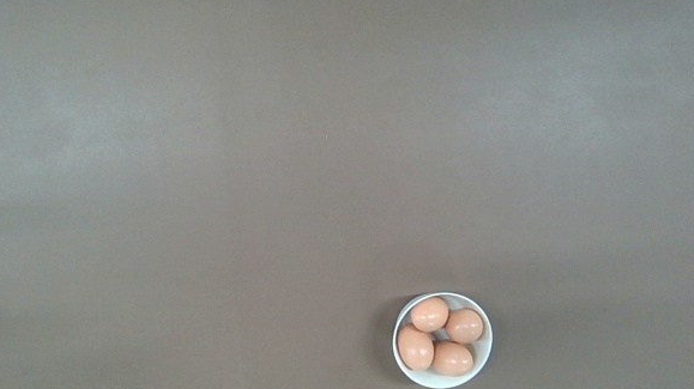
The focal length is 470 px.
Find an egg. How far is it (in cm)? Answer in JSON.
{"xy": [415, 344], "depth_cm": 54.6}
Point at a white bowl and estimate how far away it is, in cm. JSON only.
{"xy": [426, 377], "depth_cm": 55.6}
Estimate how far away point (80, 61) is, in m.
0.545
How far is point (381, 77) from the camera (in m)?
0.550
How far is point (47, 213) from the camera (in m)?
0.568
